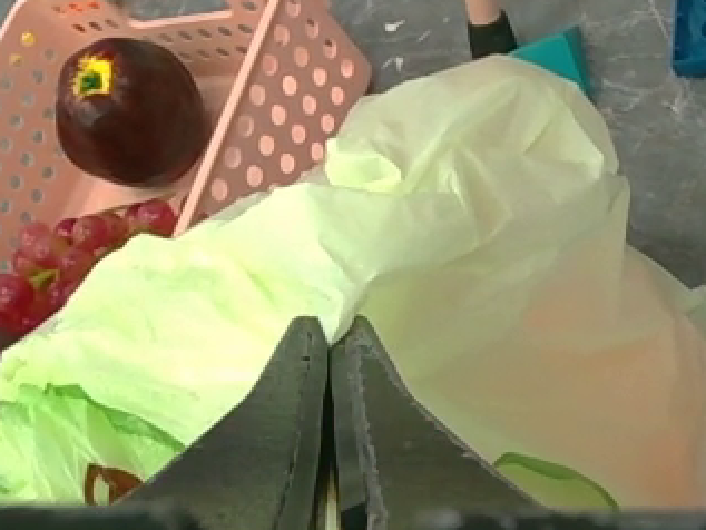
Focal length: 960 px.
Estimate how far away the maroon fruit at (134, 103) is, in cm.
47.4
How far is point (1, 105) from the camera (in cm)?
52.9
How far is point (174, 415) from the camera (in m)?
0.168
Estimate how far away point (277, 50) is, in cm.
39.8
